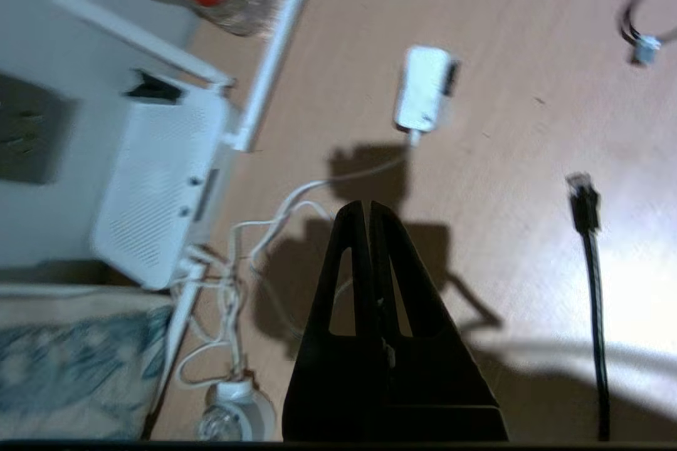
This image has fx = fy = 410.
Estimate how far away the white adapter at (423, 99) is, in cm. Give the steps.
Real size ≈ 5.9 cm
Endpoints: (418, 130), (434, 47)
Size in the image = √((434 - 418)² + (130 - 47)²) = 85 px
Distance from the camera = focal length × real size / size in the image = 410 × 5.9 / 85 = 28.5 cm
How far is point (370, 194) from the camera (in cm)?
36.6
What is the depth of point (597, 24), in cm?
30.2
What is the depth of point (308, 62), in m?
0.40
